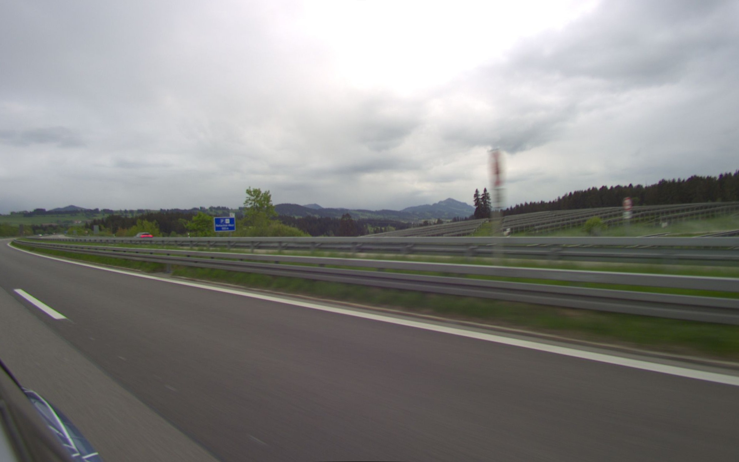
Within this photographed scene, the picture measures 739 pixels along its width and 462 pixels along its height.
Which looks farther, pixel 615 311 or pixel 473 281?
pixel 473 281

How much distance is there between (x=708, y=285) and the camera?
4897mm

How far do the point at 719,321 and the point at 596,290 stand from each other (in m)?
1.34

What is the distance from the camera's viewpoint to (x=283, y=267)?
34.1 feet

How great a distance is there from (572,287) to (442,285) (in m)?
2.23

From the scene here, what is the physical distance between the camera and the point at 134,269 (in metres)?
17.3

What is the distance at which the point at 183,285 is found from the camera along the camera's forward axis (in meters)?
12.0

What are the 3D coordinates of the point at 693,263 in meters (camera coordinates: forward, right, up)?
(6.80, 5.84, -0.58)

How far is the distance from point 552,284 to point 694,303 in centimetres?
205

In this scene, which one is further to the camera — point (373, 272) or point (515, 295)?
point (373, 272)

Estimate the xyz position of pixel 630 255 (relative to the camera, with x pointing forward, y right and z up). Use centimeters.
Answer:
(768, 532, -50)

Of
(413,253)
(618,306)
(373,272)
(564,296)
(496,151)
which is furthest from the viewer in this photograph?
(413,253)

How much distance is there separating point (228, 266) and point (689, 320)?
11.5 meters

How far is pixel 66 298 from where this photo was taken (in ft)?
31.2

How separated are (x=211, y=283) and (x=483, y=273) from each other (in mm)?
8775

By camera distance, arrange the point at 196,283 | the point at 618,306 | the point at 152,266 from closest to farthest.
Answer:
the point at 618,306 < the point at 196,283 < the point at 152,266

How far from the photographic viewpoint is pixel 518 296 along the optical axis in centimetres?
624

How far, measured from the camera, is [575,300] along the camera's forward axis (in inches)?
225

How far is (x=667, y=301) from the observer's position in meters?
5.02

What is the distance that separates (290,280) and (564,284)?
658 cm

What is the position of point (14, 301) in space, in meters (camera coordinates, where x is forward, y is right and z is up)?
(9.10, -8.29, -1.65)

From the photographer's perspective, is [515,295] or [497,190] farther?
[497,190]

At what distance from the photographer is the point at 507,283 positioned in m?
6.36
